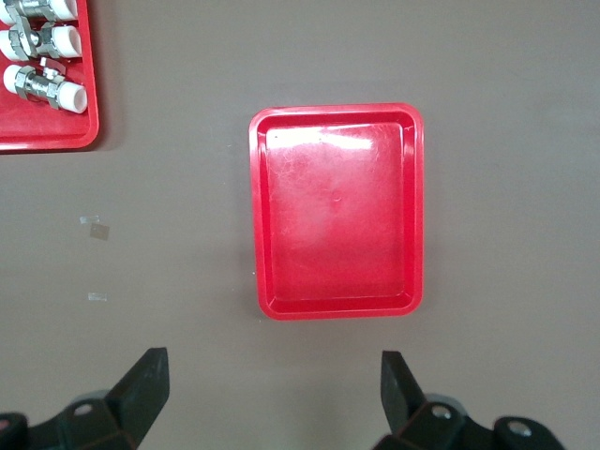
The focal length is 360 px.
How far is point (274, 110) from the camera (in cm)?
54.4
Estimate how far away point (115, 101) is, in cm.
56.8
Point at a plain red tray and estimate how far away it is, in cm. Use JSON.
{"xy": [336, 169], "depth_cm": 58.2}
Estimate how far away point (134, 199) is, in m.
0.59
